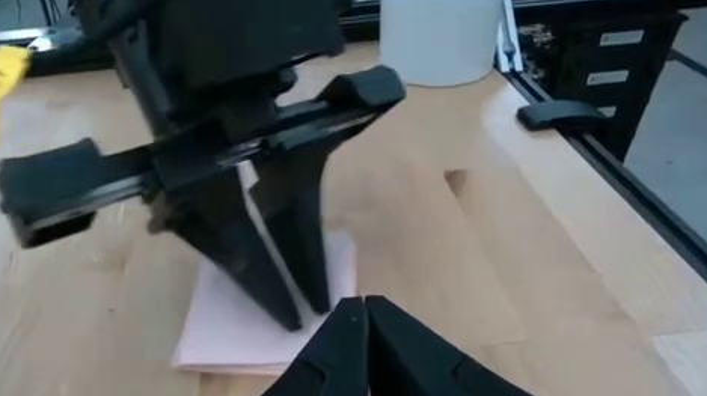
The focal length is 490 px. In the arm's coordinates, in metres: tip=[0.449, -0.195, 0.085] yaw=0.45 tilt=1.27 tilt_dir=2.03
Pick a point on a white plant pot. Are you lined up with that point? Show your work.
White plant pot: at (440, 11)
Spot straight below the gripper: below the picture
Gap right in the picture ≈ 0.083 m
Gap up in the picture ≈ 0.312 m
Picture right, in the arm's axes = (cos(yaw), sin(yaw)) = (cos(0.45), sin(0.45)) = (0.900, 0.435)
Picture up, in the arm's axes = (-sin(yaw), cos(yaw)) = (-0.435, 0.900)
Move = gap right * picture right + gap up * picture up = 0.083 * (0.900, 0.435) + 0.312 * (-0.435, 0.900) = (-0.061, 0.317) m
Goal = tip + move = (0.449, -0.195) + (-0.061, 0.317) = (0.388, 0.122) m
Length of the move = sqrt((-0.061)^2 + 0.317^2) = 0.323 m
Lined up (within 0.02 m)? 0.323 >= 0.02, so no
